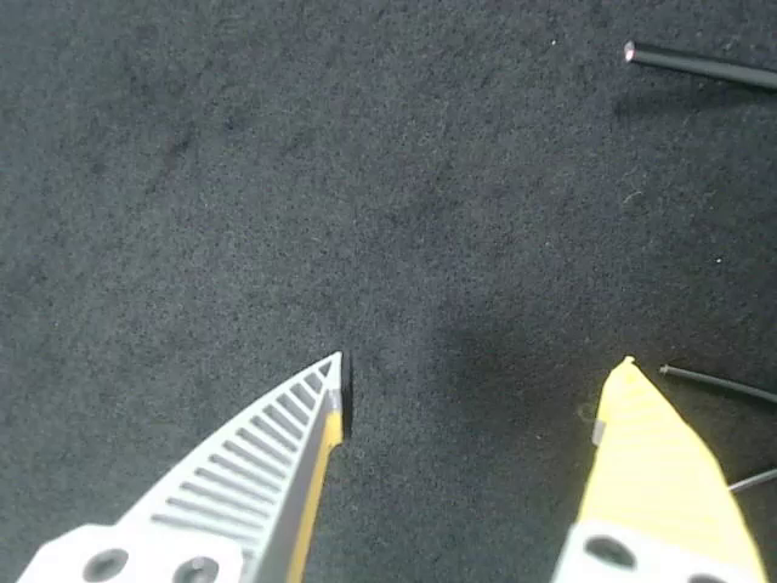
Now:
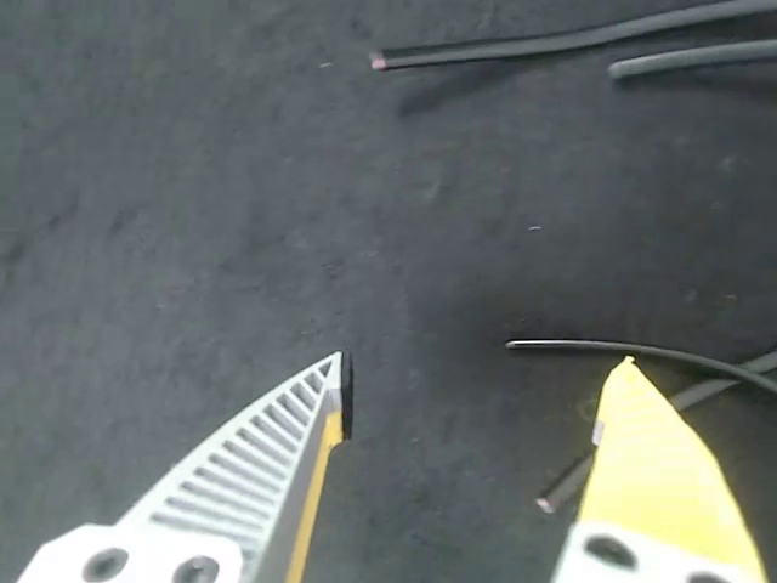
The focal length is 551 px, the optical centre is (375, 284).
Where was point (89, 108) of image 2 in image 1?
[293, 24]
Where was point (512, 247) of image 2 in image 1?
[695, 276]
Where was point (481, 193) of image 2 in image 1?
[678, 214]
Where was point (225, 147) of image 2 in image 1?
[424, 100]
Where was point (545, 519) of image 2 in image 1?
hidden
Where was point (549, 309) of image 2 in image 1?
[713, 347]
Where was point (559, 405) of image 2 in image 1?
hidden
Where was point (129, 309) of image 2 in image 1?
[279, 239]
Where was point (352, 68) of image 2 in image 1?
[581, 53]
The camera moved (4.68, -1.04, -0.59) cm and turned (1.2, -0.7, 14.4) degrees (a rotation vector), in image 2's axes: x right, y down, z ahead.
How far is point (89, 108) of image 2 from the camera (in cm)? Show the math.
In image 1: (293, 24)
Lens distortion: small
With the camera's turn undone = (293, 24) rotated by (-1.2, 0.7, -14.4) degrees = (241, 66)
Disparity in x = 241 - 89 = 152 px
Pixels from centre = 241 - 375 = -134 px
Depth = (focal length * move right - pixels from centre * move ahead) / disparity = (551 * 4.68 - (-134) * (-0.59)) / 152 = (2578.68 - 79.06) / 152 = 2499.62 / 152 = 16.4 cm
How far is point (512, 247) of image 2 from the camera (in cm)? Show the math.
In image 1: (695, 276)
Lens distortion: small
With the camera's turn undone = (695, 276) rotated by (-1.2, 0.7, -14.4) degrees = (693, 207)
Disparity in x = 693 - 512 = 181 px
Pixels from centre = 693 - 375 = 318 px
Depth = (focal length * move right - pixels from centre * move ahead) / disparity = (551 * 4.68 - 318 * (-0.59)) / 181 = (2578.68 - (-187.62)) / 181 = 2766.3 / 181 = 15.3 cm
